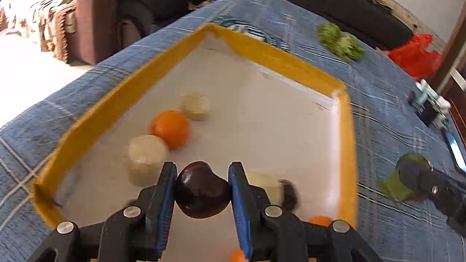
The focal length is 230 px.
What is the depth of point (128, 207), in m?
0.08
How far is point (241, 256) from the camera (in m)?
0.12
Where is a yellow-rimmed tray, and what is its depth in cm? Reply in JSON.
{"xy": [281, 117], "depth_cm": 25.8}
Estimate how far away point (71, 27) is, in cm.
120.1
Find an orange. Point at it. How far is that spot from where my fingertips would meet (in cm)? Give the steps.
Where the fingertips would meet: at (202, 168), depth: about 13.1 cm
Orange: at (170, 125), depth: about 18.8 cm
Forward = object depth - fingertip depth = 18.8 - 13.1 = 5.7 cm
Right of the fingertips: about -2.7 cm
Down from the fingertips: about -2.1 cm
Distance = sqrt(forward^2 + right^2 + down^2) = sqrt(5.7^2 + (-2.7)^2 + (-2.1)^2) = 6.6 cm
